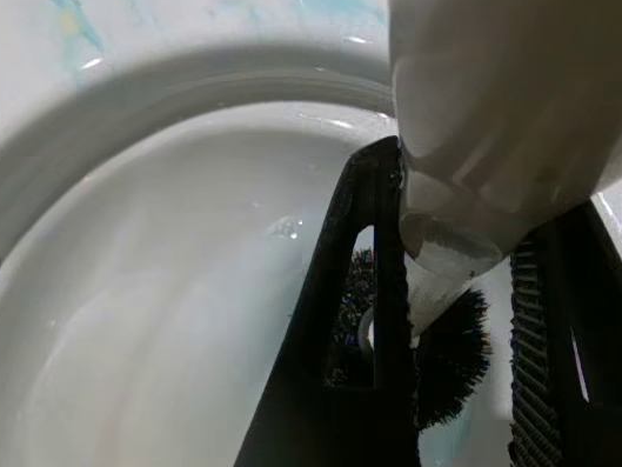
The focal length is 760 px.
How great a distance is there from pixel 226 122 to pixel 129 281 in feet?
0.332

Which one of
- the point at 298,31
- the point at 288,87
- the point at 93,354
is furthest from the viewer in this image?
the point at 93,354

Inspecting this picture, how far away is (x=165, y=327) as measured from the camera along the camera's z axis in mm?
408

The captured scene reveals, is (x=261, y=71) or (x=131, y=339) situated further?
(x=131, y=339)

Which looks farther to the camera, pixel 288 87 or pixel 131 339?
pixel 131 339

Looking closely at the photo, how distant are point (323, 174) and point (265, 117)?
0.044 metres

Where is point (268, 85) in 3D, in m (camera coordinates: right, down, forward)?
(-0.017, -0.061, 0.315)

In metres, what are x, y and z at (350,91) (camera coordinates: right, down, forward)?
(0.017, -0.059, 0.311)

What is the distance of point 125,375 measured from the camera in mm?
402

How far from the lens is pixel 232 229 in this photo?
39.8 cm

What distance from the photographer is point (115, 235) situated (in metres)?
0.370

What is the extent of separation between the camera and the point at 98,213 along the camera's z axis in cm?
35.7

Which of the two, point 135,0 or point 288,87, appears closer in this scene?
point 135,0

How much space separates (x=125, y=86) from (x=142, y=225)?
3.76 inches

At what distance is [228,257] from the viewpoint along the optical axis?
0.409 meters

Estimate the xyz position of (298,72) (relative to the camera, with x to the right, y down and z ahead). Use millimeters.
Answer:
(-5, -64, 303)

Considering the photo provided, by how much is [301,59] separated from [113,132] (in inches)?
3.46

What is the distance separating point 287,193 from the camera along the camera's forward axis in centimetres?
38.5

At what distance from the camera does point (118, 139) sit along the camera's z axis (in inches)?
12.94

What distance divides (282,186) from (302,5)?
119mm

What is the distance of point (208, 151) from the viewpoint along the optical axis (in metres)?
0.355

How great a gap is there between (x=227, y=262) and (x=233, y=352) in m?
0.053

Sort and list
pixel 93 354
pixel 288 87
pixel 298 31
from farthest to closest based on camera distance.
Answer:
1. pixel 93 354
2. pixel 288 87
3. pixel 298 31
